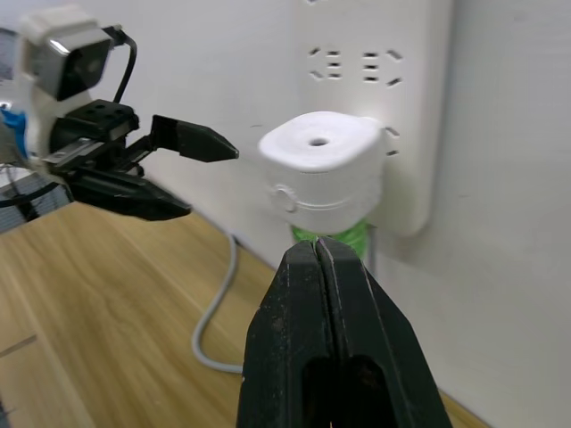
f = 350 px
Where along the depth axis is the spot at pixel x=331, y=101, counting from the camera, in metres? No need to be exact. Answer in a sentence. From the viewpoint of this photo, the spot at pixel x=331, y=101 is 0.22 m away.
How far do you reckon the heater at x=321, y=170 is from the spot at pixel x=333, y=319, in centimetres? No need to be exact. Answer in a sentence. As the crow flies, the heater at x=321, y=170 to the spot at pixel x=333, y=319 is 11 cm.
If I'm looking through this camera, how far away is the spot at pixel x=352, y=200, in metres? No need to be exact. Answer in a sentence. Measured from the camera, the spot at pixel x=352, y=200 is 0.18 m away.
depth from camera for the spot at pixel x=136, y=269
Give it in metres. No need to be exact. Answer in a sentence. The distance between the lens and the spot at pixel x=136, y=269 is 0.49 m.
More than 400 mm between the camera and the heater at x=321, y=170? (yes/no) No.
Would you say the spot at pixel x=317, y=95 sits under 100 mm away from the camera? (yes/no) No.
